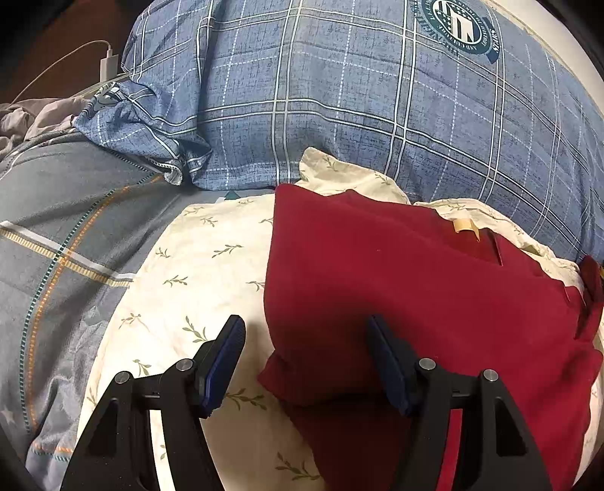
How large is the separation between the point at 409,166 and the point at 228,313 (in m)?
0.254

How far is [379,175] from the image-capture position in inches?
10.10

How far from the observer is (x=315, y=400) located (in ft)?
0.339

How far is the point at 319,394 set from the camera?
0.104 metres

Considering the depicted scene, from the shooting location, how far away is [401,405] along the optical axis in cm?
6.3

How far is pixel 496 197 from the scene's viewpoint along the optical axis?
242 mm

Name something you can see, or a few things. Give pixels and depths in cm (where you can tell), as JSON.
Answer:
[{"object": "blue plaid pillow", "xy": [339, 113], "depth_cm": 22.8}, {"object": "cream leaf-print sheet", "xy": [211, 272], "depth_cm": 16.5}, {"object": "red garment", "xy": [415, 295]}]

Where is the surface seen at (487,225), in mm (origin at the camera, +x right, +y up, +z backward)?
(248, 44, -243)

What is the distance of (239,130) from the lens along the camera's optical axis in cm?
24.8

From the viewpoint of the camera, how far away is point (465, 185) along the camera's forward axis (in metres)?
0.246

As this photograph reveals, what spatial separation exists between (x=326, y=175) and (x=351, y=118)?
0.077 m

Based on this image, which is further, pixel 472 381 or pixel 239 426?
pixel 239 426

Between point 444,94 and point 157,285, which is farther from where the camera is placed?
point 444,94

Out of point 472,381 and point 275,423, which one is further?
point 275,423

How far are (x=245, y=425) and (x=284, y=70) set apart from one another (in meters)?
0.331

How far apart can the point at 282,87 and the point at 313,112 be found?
52 mm

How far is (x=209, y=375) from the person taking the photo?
0.228 feet

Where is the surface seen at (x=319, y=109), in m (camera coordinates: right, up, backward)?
(0.016, 0.170, -0.227)
